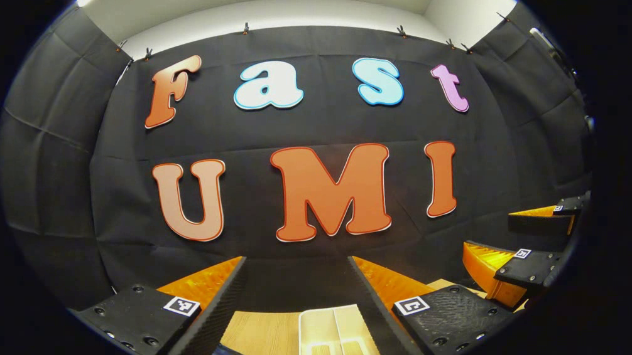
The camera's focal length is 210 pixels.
Q1. What's the depth to point (199, 187)? Tell me briefly.
A1. Looks like 606 mm.

Q2. In this image, which is closer: point (169, 87) or point (416, 68)? Tell me briefly.
A2. Closer: point (169, 87)

Q3. How far into the scene is point (289, 144), counting from the camera? Tell me briefly.
A3. Point (289, 144) sits about 639 mm away.

Q4. What distance is point (401, 49) from the camera at? Tell me briefly.
A4. The camera is 734 mm from point (401, 49).

Q5. Judging from the image, how far is point (289, 144) from point (225, 196)? Tell me briefly.
A5. roughly 288 mm

Q6. what depth is point (225, 196) at
Tell me briefly.
A6. Estimated at 612 mm.

Q7. How far into the scene is point (183, 137), counting from the camera? Tell me briefly.
A7. It's roughly 609 mm from the lens.

